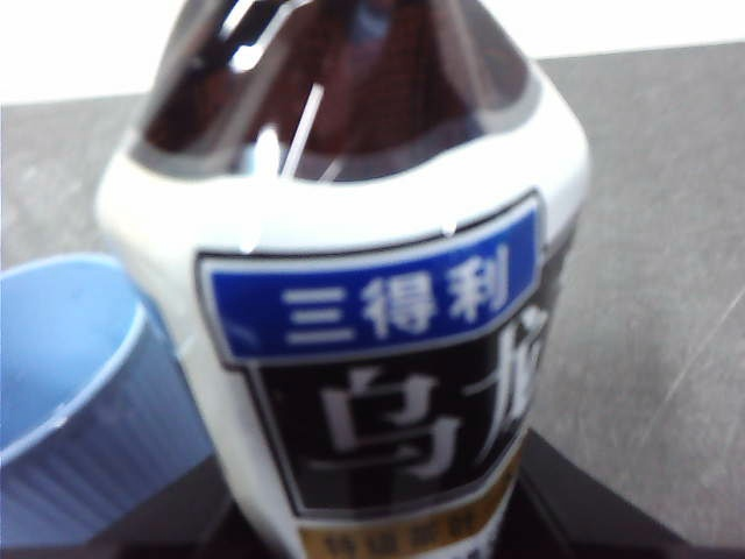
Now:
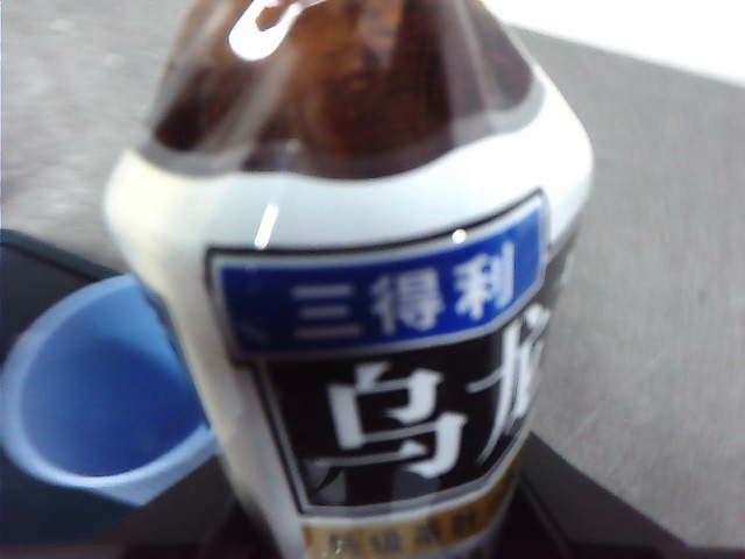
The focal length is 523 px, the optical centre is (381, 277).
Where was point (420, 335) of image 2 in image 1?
moved
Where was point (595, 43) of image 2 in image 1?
[550, 48]
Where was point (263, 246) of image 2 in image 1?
moved
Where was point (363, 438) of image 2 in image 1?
moved
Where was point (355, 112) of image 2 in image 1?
moved
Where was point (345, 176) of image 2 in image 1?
moved
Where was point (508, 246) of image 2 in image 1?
moved
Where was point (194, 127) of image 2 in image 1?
on the gripper
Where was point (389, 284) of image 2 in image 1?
moved
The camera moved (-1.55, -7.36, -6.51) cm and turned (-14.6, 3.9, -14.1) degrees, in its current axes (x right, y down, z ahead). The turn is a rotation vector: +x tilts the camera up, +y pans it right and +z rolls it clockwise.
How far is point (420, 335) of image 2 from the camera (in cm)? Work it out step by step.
Same point in image 1: it moved, so can't triangulate
Depth: about 5.4 cm
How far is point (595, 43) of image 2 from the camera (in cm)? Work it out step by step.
Same point in image 1: (550, 48)
Lens distortion: small
Without the rotation = (550, 48) rotated by (14.6, -3.9, 14.1) degrees = (608, -71)
Shift in y = -71 - 43 = -114 px
Pixels from centre = -71 - 277 = -348 px
Depth = (focal length * move down - pixels from centre * move ahead) / shift = (523 * (-7.36) - (-348) * (-6.51)) / (-114) = (-3849.28 - 2265.48) / (-114) = -6114.76 / (-114) = 53.6 cm
